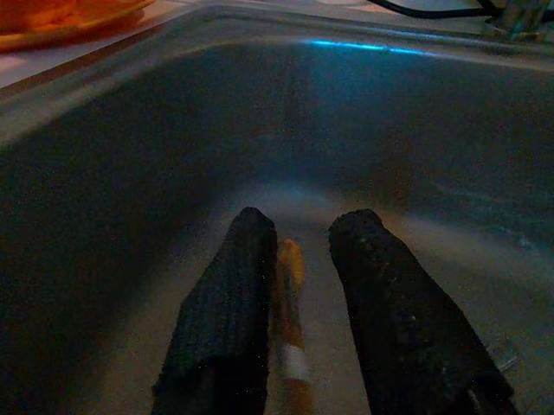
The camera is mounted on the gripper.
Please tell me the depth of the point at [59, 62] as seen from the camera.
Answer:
219 mm
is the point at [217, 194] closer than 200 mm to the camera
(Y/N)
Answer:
N
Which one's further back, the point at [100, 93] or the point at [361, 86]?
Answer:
the point at [361, 86]
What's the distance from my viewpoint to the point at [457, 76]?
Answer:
249 mm
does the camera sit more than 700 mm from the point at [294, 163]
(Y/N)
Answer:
N
